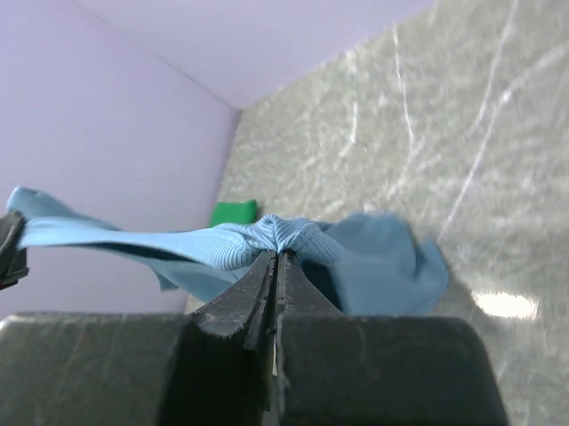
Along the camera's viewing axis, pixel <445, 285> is 43.7 cm out.
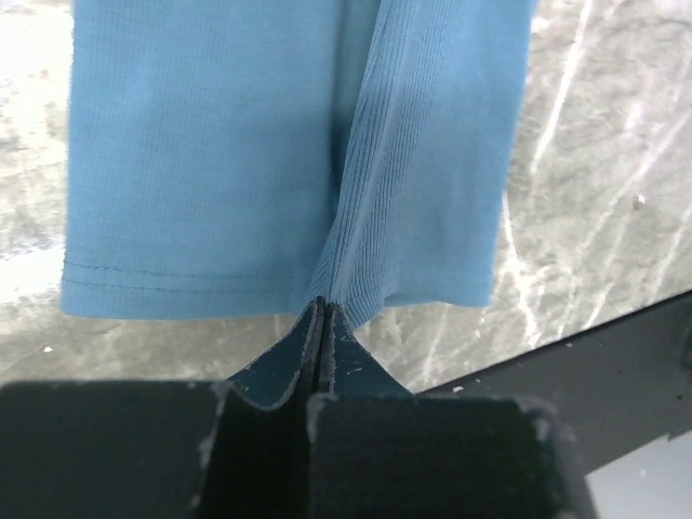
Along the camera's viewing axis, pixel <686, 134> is 23.4 cm out.
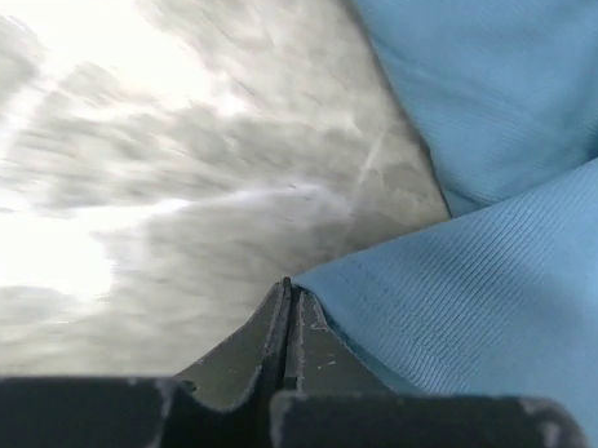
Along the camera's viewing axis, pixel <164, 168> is 15.0 cm out.
